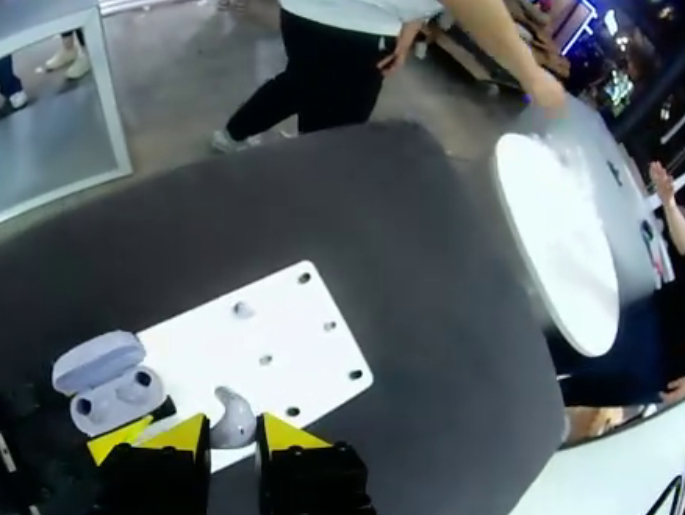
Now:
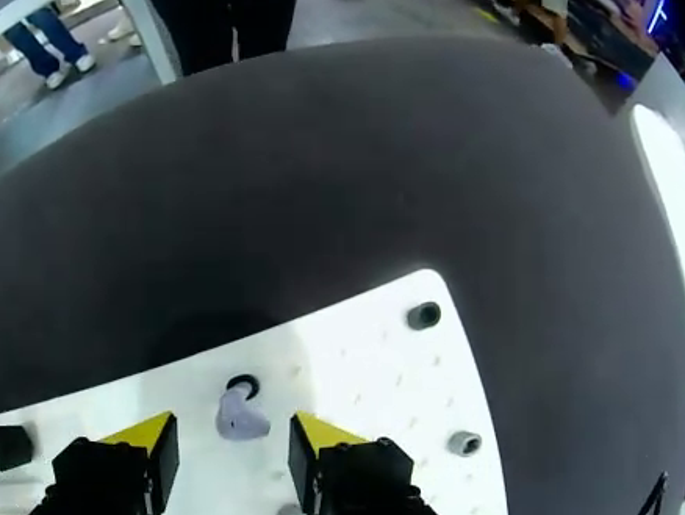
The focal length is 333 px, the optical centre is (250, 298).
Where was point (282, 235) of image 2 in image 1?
[245, 252]
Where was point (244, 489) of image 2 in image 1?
[244, 349]
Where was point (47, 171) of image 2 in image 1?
[112, 215]
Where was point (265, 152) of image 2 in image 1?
[234, 215]
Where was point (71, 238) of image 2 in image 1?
[142, 253]
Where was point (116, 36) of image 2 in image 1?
[53, 66]
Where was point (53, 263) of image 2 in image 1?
[133, 265]
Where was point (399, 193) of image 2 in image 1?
[292, 232]
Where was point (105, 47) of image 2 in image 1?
[42, 77]
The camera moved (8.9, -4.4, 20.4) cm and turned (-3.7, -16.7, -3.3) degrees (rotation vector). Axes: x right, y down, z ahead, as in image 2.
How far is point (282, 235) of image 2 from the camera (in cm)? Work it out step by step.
In image 1: (245, 252)
Lens distortion: small
With the camera's turn undone = (245, 252) rotated by (3.7, 16.7, 3.3) degrees = (348, 230)
Shift in x = 348 - 282 = 66 px
Pixels from centre = 348 - 250 = 98 px
Depth = (focal length * move right - pixels from centre * move ahead) / shift = (333 * 8.9 - 98 * 20.4) / 66 = (2963.7 - 1999.2) / 66 = 964.5 / 66 = 14.6 cm
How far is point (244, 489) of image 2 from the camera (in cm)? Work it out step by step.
In image 1: (244, 349)
Lens distortion: too large to triangulate
Depth by eye ~ 11.7 cm
